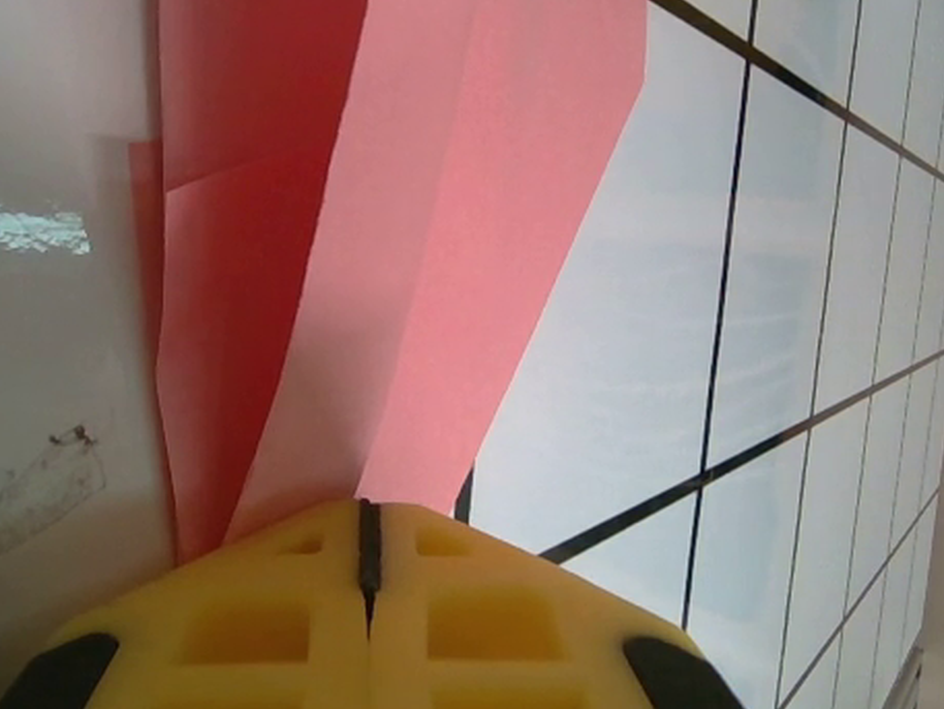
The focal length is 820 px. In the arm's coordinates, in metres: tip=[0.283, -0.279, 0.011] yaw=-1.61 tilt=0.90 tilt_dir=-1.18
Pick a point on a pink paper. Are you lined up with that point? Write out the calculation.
Pink paper: at (496, 75)
Going straight down, the gripper lands at: (335, 529)
Offset right in the image ~ 0.030 m
Offset up in the image ~ 0.054 m
Image right, in the arm's axes = (cos(yaw), sin(yaw)) = (cos(-1.61), sin(-1.61)) = (-0.039, -0.999)
Image up, in the arm's axes = (-sin(yaw), cos(yaw)) = (0.999, -0.039)
Move = offset right * image right + offset up * image up = 0.030 * (-0.039, -0.999) + 0.054 * (0.999, -0.039) = (0.053, -0.032) m
Target = tip + move = (0.283, -0.279) + (0.053, -0.032) = (0.336, -0.311) m
Distance to move = sqrt(0.053**2 + (-0.032)**2) = 0.062 m
Lined up (within 0.02 m)? 0.062 >= 0.02, so no
